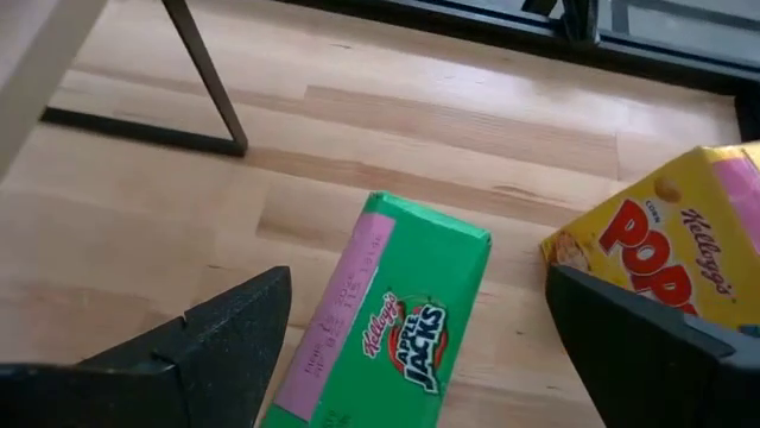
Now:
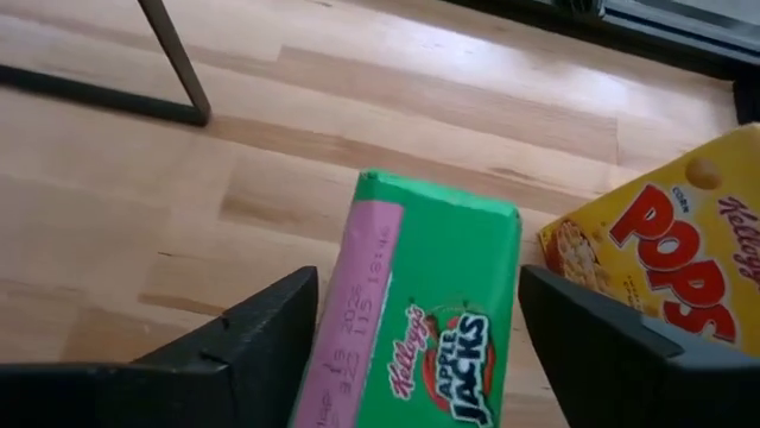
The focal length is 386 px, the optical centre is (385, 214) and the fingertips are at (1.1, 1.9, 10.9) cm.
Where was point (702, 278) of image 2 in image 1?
[673, 281]
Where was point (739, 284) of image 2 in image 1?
[701, 285]
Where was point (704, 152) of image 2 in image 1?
[668, 169]
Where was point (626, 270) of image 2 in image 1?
[614, 276]
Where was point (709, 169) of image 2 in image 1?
[672, 184]
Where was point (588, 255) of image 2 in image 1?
[582, 263]
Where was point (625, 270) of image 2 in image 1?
[613, 276]
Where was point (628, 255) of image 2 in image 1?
[614, 262]
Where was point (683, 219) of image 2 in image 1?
[656, 229]
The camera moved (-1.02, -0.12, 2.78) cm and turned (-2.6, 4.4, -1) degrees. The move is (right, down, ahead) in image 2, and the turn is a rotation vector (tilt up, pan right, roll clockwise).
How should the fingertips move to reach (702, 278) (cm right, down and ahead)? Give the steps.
Same point in image 1: (673, 281)
Lens distortion: small
With the camera's turn undone = (673, 281) rotated by (2.6, -4.4, 1) degrees = (627, 265)
Parallax in x = 627 - 702 = -75 px
Pixels from centre = 627 - 385 = 242 px
Depth = (focal length × move right - pixels from centre × move ahead) / parallax = (386 × (-1.02) - 242 × 2.78) / (-75) = (-393.72 - 672.76) / (-75) = -1066.48 / (-75) = 14.2 cm
Right of the camera ≈ 11.8 cm
Down from the camera ≈ 2.4 cm
Offset = (right, down, depth) - fingertips = (11.8, 2.4, 14.2) - (1.1, 1.9, 10.9) = (10.7, 0.5, 3.3) cm
Between the fingers? no
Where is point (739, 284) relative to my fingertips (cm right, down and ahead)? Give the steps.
Same point in image 1: (701, 285)
Lens distortion: small
With the camera's turn undone = (701, 285) rotated by (2.6, -4.4, 1) degrees = (651, 268)
Parallax in x = 651 - 739 = -88 px
Pixels from centre = 651 - 385 = 266 px
Depth = (focal length × move right - pixels from centre × move ahead) / parallax = (386 × (-1.02) - 266 × 2.78) / (-88) = (-393.72 - 739.48) / (-88) = -1133.2 / (-88) = 12.9 cm
Right of the camera ≈ 12.0 cm
Down from the camera ≈ 2.4 cm
Offset = (right, down, depth) - fingertips = (12.0, 2.4, 12.9) - (1.1, 1.9, 10.9) = (10.9, 0.5, 2.0) cm
Between the fingers? no
